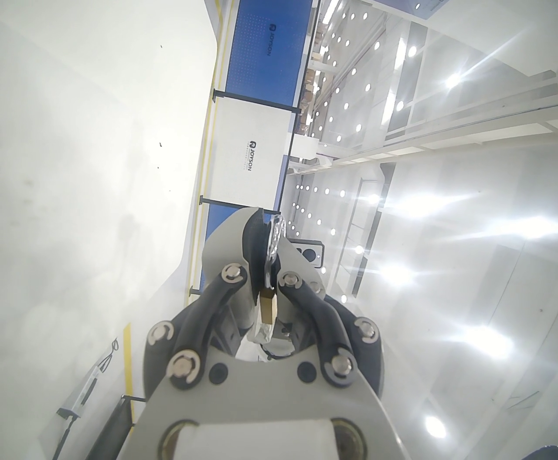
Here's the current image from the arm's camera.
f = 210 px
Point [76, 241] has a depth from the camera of 0.20 m.
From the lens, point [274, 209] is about 3.06 m away.
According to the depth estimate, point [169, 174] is 0.41 m from the camera.
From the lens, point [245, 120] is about 2.72 m away.
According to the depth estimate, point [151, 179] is 0.34 m from the camera.
